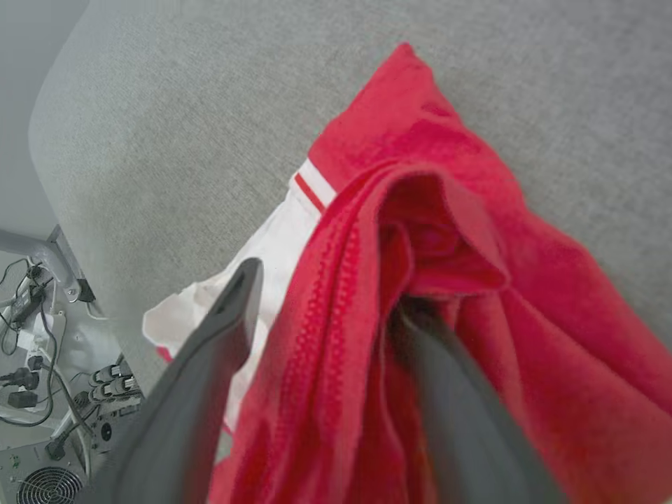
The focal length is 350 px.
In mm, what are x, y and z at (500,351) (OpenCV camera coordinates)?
(46, 28, 99)

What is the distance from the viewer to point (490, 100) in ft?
0.459

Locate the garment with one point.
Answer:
(467, 183)

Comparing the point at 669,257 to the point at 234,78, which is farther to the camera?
the point at 234,78

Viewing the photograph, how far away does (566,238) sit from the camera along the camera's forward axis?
0.112m

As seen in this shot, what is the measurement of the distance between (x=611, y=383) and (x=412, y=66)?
0.396ft

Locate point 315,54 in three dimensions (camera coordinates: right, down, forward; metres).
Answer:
(-0.011, -0.109, 0.185)

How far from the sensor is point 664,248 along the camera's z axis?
108 mm

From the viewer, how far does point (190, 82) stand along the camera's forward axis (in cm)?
22.7

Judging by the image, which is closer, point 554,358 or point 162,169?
point 554,358

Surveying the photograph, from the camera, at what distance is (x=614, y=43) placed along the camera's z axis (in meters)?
0.127

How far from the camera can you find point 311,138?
17.4 cm

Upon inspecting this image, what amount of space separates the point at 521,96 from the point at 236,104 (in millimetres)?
153

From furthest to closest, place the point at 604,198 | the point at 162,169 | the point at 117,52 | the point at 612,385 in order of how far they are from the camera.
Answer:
the point at 117,52 → the point at 162,169 → the point at 604,198 → the point at 612,385

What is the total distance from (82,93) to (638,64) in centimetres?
41.1

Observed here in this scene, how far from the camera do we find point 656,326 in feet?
0.343

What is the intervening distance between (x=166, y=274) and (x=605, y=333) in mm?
213

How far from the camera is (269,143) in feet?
0.609
